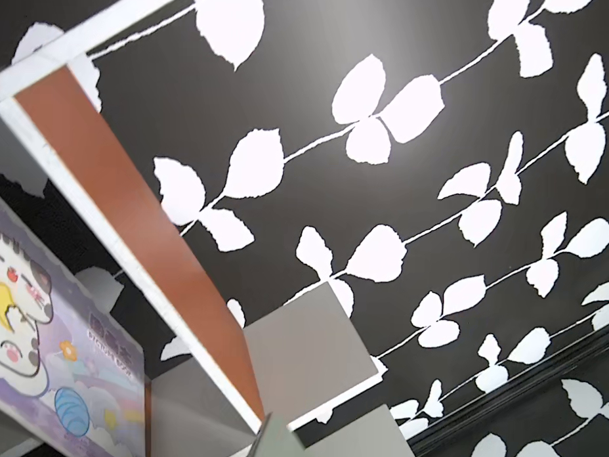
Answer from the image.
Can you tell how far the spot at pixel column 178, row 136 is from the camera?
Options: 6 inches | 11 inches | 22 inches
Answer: 22 inches
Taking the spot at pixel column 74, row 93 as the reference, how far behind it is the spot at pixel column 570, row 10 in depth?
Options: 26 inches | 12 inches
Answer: 12 inches
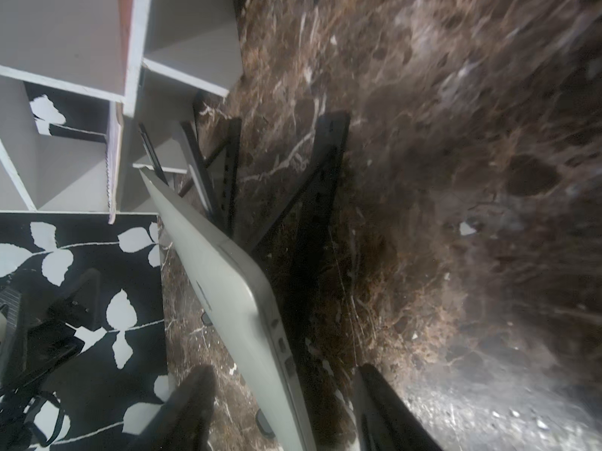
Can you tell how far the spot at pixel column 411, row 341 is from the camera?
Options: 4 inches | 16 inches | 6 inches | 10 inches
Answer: 6 inches
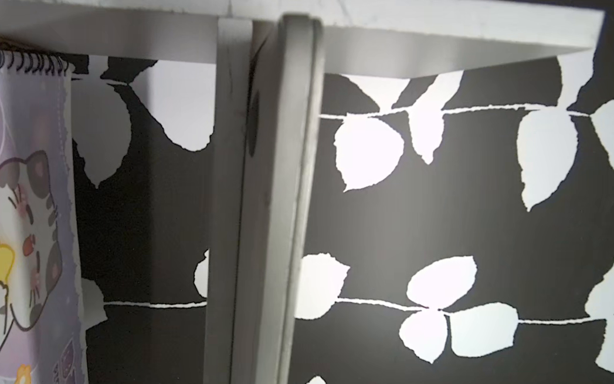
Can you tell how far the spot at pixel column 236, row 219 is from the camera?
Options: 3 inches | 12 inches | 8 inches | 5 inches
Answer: 5 inches
